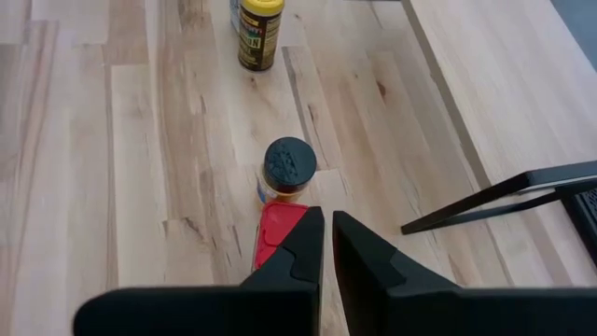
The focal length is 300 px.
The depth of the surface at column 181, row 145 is 35.7 centimetres.
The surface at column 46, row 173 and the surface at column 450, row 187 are 48.2 centimetres apart.
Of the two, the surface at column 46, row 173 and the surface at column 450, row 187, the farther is the surface at column 450, row 187.
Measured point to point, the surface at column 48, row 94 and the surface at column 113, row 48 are 9.4 centimetres apart.
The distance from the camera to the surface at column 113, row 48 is 38.6 centimetres.
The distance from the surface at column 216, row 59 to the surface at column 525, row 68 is 36.1 centimetres.
